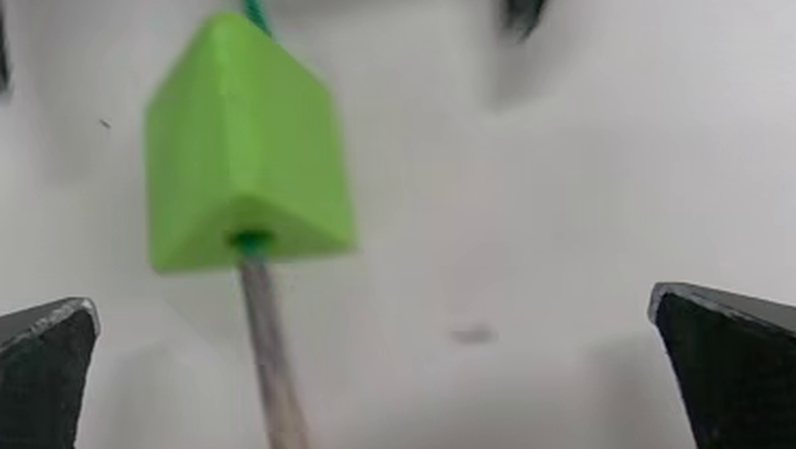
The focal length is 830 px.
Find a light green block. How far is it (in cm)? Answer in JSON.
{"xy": [243, 125], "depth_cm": 11.4}
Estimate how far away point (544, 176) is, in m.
0.14
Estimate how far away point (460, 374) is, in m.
0.12
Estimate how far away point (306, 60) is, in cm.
14.7
